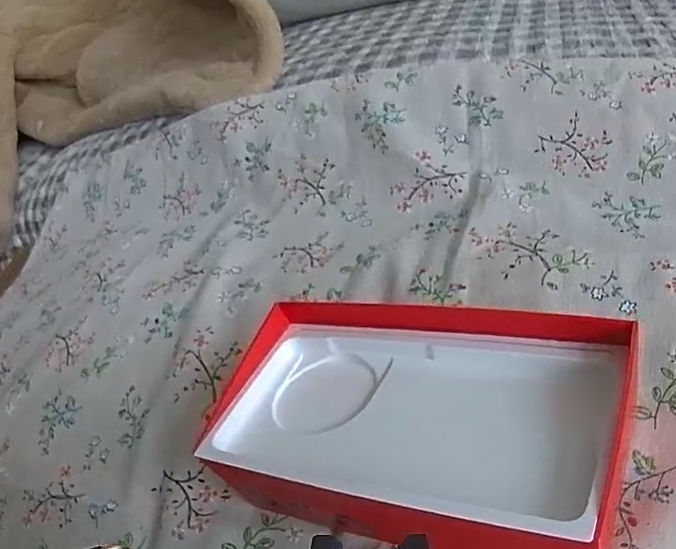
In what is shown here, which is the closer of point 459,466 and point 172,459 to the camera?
point 459,466

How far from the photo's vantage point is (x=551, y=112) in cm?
41.2

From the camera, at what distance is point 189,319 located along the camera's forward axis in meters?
0.41

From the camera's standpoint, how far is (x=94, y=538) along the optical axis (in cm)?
30.2

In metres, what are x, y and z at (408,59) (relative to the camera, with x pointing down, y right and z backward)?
(-0.207, 0.062, -0.521)

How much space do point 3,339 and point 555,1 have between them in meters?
0.71

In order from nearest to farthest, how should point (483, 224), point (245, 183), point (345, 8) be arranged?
point (483, 224), point (245, 183), point (345, 8)

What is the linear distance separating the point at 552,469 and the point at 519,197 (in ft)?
0.80

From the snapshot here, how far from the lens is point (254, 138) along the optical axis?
54.5 cm

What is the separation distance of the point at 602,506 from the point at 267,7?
564 mm

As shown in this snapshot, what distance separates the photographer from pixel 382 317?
272mm

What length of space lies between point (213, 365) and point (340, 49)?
1.340 ft

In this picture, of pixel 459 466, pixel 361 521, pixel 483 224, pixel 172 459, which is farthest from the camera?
pixel 483 224

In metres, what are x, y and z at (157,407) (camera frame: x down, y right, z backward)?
(0.082, -0.118, -0.356)

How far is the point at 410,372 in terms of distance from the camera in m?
0.26

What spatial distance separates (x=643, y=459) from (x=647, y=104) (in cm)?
28.1

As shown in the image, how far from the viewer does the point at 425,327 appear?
0.861 ft

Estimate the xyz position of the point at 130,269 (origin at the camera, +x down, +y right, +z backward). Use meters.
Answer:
(-0.011, -0.190, -0.513)

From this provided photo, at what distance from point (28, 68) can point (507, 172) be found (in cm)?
92.2

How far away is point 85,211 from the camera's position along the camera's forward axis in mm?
683

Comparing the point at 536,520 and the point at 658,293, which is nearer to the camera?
the point at 536,520

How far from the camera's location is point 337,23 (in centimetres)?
73.1

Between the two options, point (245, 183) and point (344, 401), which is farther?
point (245, 183)
